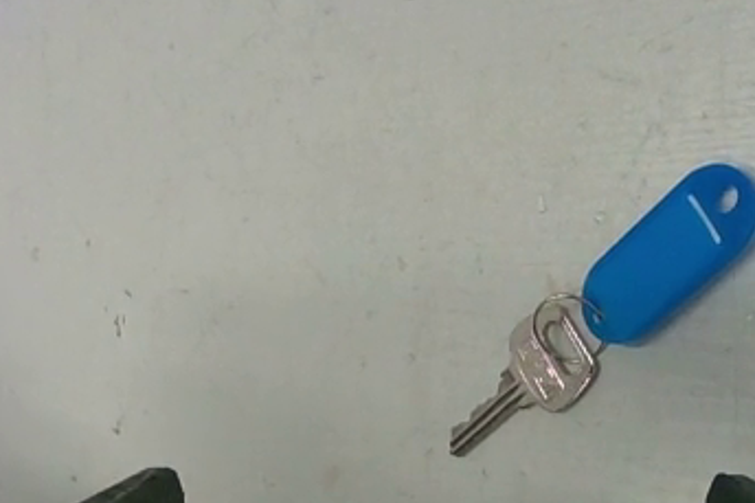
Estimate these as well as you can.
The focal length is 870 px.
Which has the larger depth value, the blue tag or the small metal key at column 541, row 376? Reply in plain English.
The small metal key is more distant.

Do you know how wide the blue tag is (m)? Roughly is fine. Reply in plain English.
Roughly 0.02 m.

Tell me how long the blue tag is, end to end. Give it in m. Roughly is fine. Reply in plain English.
It measures roughly 0.05 m.

